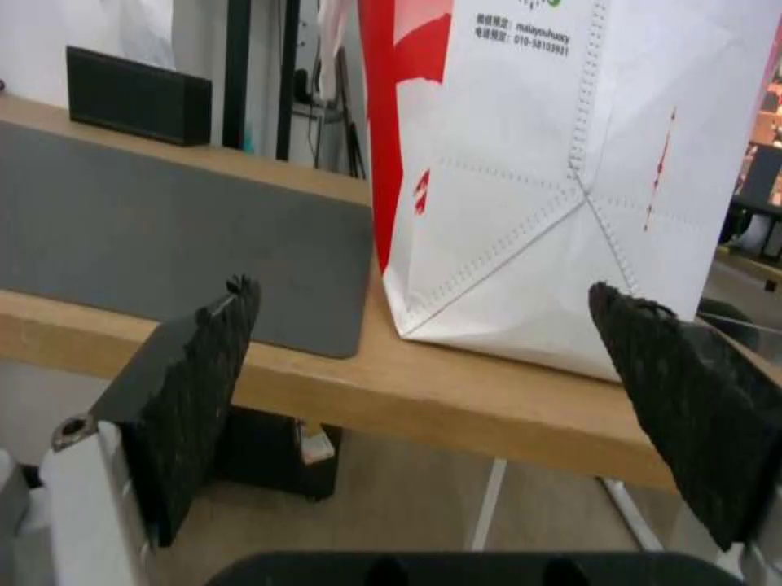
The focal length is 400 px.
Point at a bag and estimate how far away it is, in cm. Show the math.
Pixel: (555, 178)
Edges: (373, 190), (733, 190)
Span in pixels = 733 - 373 = 360 px
True span ≈ 24.0 cm
Distance = focal length · true span / span in pixels = 400 · 24.0 / 360 = 26.7 cm
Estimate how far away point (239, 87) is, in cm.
95.8
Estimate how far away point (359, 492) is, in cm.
127.1
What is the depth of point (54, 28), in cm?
79.0
